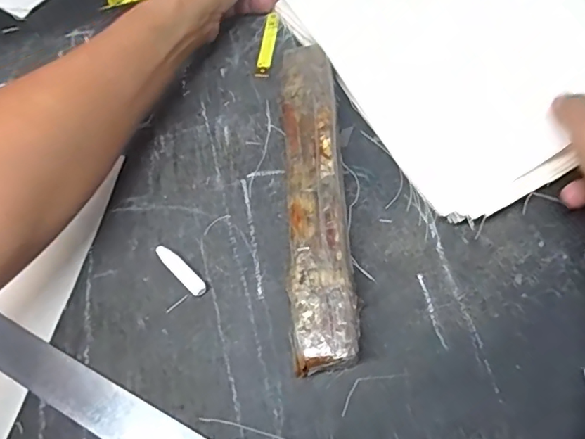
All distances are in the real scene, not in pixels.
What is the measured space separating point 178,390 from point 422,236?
0.650 feet

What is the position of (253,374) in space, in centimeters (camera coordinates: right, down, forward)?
(-2.5, 10.2, 32.3)

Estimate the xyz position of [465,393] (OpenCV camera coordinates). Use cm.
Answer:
(10.8, 10.9, 30.0)

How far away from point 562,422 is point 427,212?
159 mm

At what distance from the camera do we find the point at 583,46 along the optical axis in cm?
51.3

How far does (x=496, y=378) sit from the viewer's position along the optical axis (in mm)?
301

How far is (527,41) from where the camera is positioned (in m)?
0.533

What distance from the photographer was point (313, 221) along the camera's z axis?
33.6 cm

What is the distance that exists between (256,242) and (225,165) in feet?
0.252

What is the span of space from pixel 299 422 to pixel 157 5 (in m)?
0.315

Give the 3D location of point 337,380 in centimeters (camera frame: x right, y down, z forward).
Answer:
(2.9, 10.4, 31.4)

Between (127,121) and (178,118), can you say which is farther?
(178,118)

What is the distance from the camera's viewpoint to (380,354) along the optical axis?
0.318 m

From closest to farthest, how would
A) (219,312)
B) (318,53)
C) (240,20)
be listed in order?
1. (219,312)
2. (318,53)
3. (240,20)

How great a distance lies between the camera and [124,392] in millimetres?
328

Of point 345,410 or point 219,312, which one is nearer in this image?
point 345,410

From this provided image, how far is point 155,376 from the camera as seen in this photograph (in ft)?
1.093

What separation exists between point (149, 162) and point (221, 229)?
0.316 feet

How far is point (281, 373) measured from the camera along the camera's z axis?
1.051 ft

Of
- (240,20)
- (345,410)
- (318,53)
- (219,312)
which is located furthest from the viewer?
(240,20)

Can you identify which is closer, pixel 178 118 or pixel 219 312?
pixel 219 312

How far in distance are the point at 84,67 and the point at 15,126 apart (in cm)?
6.3

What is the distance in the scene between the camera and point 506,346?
12.14 inches
